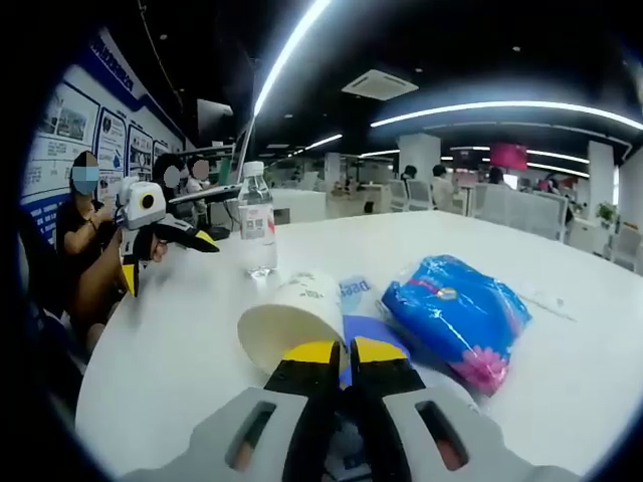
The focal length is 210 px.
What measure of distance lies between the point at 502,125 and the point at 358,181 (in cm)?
375.9

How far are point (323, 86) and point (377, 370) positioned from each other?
13.021 feet

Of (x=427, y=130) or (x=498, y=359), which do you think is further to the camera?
(x=427, y=130)

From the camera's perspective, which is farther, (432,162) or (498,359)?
(432,162)

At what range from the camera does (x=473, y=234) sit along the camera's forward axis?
1.842 ft

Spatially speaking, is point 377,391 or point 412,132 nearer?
point 377,391

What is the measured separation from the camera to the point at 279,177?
5058 millimetres

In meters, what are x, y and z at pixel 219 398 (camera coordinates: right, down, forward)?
(-0.095, 0.120, 0.112)

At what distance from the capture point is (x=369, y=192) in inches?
191.07

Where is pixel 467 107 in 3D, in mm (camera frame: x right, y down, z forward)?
(2301, -2503, 2819)

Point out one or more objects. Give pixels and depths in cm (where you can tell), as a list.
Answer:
- puffy blue packet (454, 313): 14.3 cm
- paper cup (289, 321): 11.2 cm
- flat blue sheet (367, 331): 17.9 cm
- water bottle (257, 222)
- table (181, 351): 14.8 cm

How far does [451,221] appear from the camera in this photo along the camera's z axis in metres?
0.734

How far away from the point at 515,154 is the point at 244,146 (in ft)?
10.456

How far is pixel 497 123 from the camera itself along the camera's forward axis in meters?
3.005

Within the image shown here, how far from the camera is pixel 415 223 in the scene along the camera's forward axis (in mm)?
685

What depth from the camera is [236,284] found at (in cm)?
29.2

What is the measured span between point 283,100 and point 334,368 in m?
4.469

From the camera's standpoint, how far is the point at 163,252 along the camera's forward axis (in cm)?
25.6
